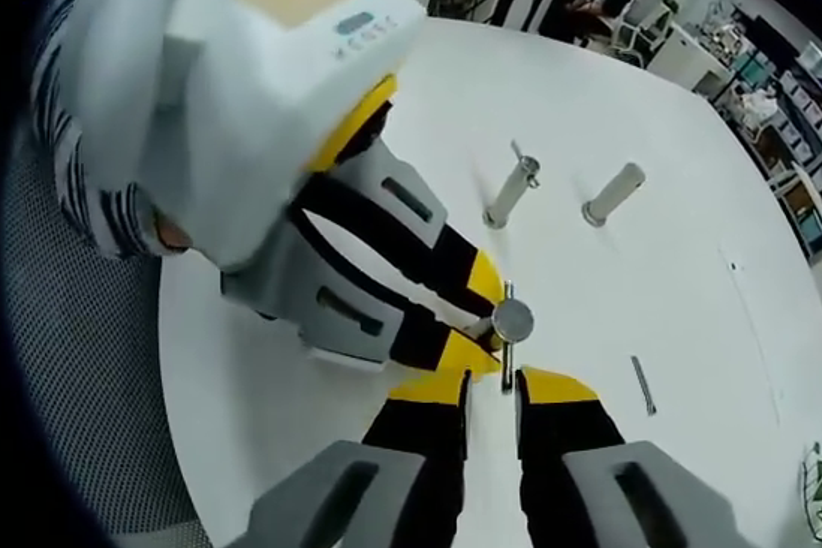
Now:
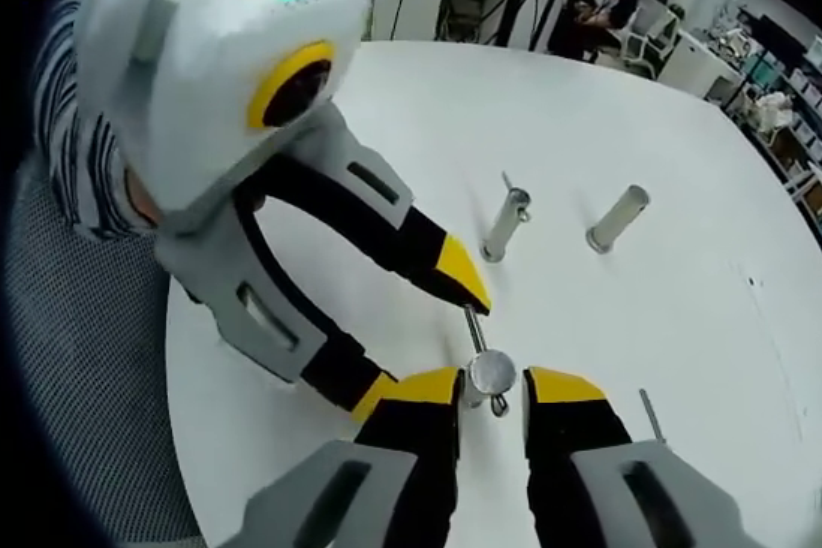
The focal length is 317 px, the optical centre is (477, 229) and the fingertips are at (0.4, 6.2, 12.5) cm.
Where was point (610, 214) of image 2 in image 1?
[607, 189]
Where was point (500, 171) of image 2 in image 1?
[510, 140]
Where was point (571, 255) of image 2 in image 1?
[568, 225]
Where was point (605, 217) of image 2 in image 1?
[602, 192]
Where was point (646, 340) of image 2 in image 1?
[636, 311]
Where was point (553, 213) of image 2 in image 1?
[553, 186]
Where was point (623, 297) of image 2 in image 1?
[616, 268]
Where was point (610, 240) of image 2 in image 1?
[604, 214]
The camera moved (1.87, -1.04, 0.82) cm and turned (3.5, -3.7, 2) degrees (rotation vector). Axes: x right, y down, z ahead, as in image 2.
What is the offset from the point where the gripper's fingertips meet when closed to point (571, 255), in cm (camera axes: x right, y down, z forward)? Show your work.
In image 1: (568, 225)
Lens distortion: small
Corrected for the turn = (568, 225) rotated by (-3.5, 3.7, -2) degrees = (591, 241)
Disparity in x = 591 - 571 = 20 px
Pixels from centre = 591 - 477 = 114 px
Depth = (focal length * move right - pixels from centre * move ahead) / disparity = (317 * 1.87 - 114 * 0.82) / 20 = (592.79 - 93.48) / 20 = 499.31 / 20 = 25.0 cm
Right of the camera: about 7.7 cm
Down from the camera: about 2.1 cm
Offset = (right, down, depth) - fingertips = (7.7, 2.1, 25.0) - (0.4, 6.2, 12.5) = (7.3, -4.1, 12.5) cm
Between the fingers? no
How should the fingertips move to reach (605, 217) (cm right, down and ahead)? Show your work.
In image 1: (602, 192)
Lens distortion: small
Corrected for the turn = (602, 192) rotated by (-3.5, 3.7, -2) degrees = (624, 206)
Disparity in x = 624 - 605 = 19 px
Pixels from centre = 624 - 477 = 147 px
Depth = (focal length * move right - pixels from centre * move ahead) / disparity = (317 * 1.87 - 147 * 0.82) / 19 = (592.79 - 120.54) / 19 = 472.25 / 19 = 24.9 cm
Right of the camera: about 10.7 cm
Down from the camera: about -1.0 cm
Offset = (right, down, depth) - fingertips = (10.7, -1.0, 24.9) - (0.4, 6.2, 12.5) = (10.3, -7.2, 12.4) cm
Between the fingers? no
